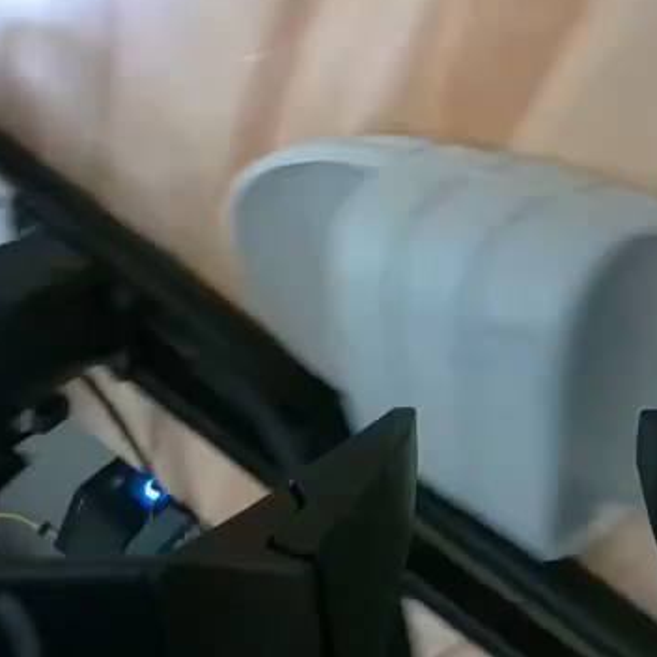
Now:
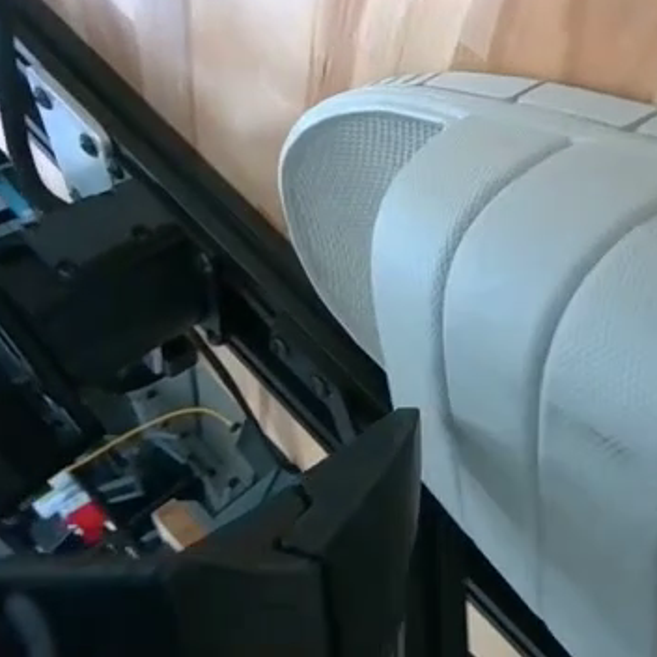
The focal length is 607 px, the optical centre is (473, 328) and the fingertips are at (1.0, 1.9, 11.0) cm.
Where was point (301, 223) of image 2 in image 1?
[250, 252]
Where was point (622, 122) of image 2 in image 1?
[492, 164]
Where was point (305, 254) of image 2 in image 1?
[249, 280]
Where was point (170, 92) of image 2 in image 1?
[75, 154]
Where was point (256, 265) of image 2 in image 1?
[176, 300]
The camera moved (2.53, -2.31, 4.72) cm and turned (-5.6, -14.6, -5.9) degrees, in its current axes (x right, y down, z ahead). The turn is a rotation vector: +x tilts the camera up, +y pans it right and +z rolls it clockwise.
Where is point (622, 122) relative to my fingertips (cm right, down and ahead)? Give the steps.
Match in image 1: (492, 164)
Lens distortion: small
Without the rotation = (492, 164) rotated by (5.6, 14.6, 5.9) degrees = (677, 100)
Shift in x = 677 - 622 = 55 px
Pixels from centre = 677 - 473 = 204 px
Depth = (focal length * move right - pixels from centre * move ahead) / shift = (607 * 2.53 - 204 * 4.72) / 55 = (1535.71 - 962.88) / 55 = 572.83 / 55 = 10.4 cm
Right of the camera = (x - centre x) * depth / focal length = (622 - 473) * 10.4 / 607 = 2.6 cm
Down from the camera = (y - centre y) * depth / focal length = (122 - 328) * 10.4 / 607 = -3.5 cm
Offset = (right, down, depth) - fingertips = (2.6, -3.5, 10.4) - (1.0, 1.9, 11.0) = (1.6, -5.4, -0.6) cm
Between the fingers? no
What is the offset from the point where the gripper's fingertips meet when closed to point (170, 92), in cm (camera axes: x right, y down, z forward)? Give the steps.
Match in image 1: (75, 154)
Lens distortion: small
Without the rotation = (75, 154) rotated by (5.6, 14.6, 5.9) degrees = (279, 83)
Shift in x = 279 - 170 = 109 px
Pixels from centre = 279 - 473 = -194 px
Depth = (focal length * move right - pixels from centre * move ahead) / shift = (607 * 2.53 - (-194) * 4.72) / 109 = (1535.71 - (-915.68)) / 109 = 2451.39 / 109 = 22.5 cm
Right of the camera: about -11.3 cm
Down from the camera: about -8.9 cm
Offset = (right, down, depth) - fingertips = (-11.3, -8.9, 22.5) - (1.0, 1.9, 11.0) = (-12.3, -10.8, 11.5) cm
Between the fingers? no
